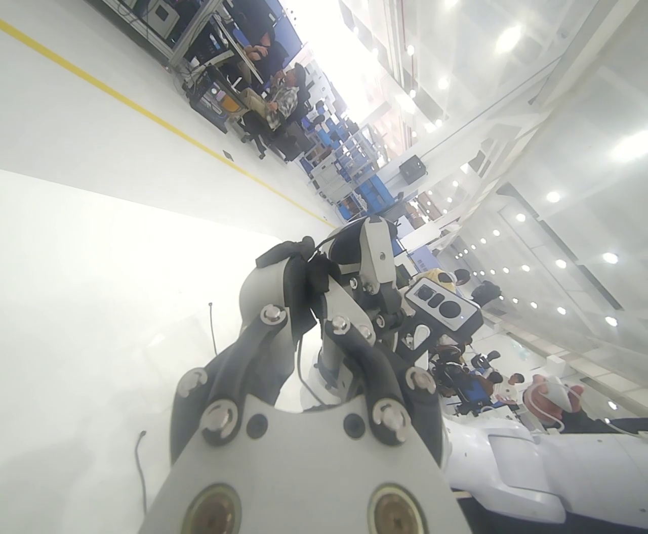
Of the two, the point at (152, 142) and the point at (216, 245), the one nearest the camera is the point at (216, 245).
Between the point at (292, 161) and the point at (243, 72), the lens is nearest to the point at (243, 72).
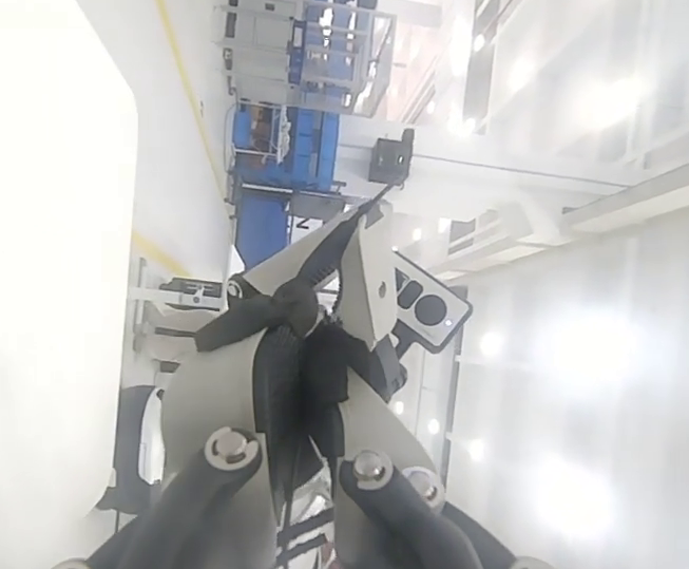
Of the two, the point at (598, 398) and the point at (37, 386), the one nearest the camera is the point at (37, 386).
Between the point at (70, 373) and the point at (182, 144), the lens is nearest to the point at (70, 373).
